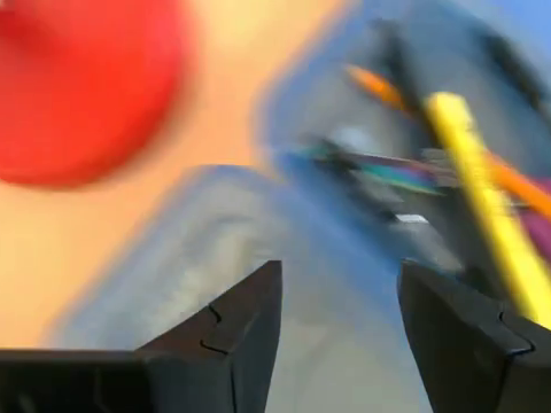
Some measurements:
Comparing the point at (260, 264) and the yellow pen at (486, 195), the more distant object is the point at (260, 264).
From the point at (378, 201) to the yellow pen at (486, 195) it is 4.9 centimetres.
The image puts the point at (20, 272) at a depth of 20.3 centimetres.
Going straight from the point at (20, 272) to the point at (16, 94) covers 9.2 centimetres.
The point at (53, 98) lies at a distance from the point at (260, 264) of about 12.6 centimetres.
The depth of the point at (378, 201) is 18.6 centimetres.
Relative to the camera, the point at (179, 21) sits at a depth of 19.0 centimetres.
